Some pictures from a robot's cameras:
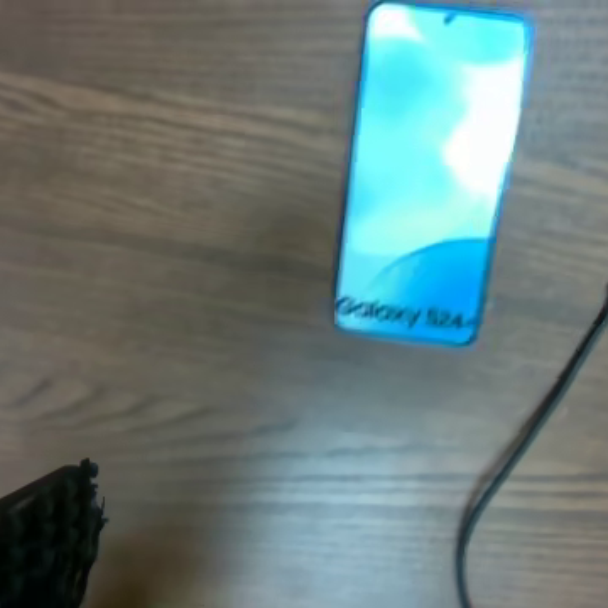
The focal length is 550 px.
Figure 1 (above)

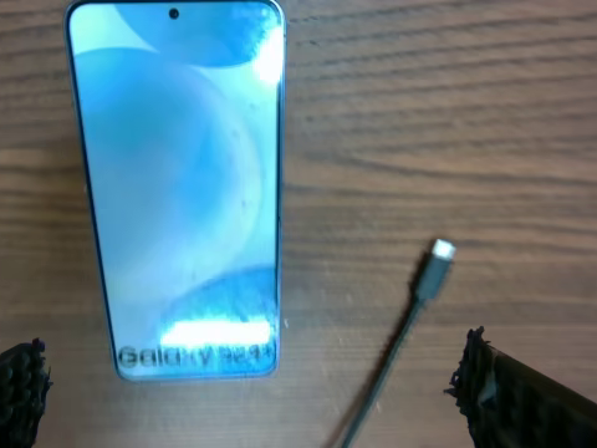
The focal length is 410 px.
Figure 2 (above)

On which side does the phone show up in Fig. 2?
left
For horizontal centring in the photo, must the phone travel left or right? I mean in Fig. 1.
left
